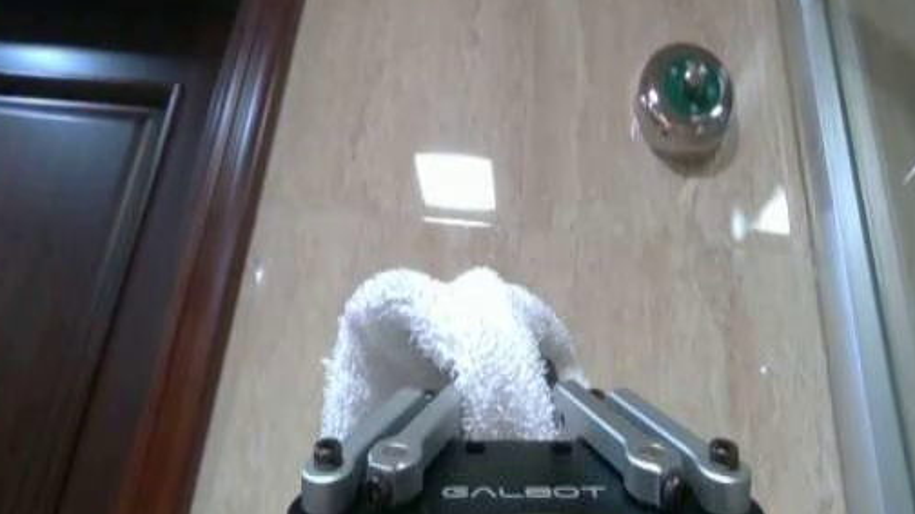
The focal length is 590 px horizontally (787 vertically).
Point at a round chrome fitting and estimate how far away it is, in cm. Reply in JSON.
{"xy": [683, 91], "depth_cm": 56.8}
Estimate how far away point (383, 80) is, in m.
0.611
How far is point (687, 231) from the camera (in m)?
0.524
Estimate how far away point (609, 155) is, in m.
0.564
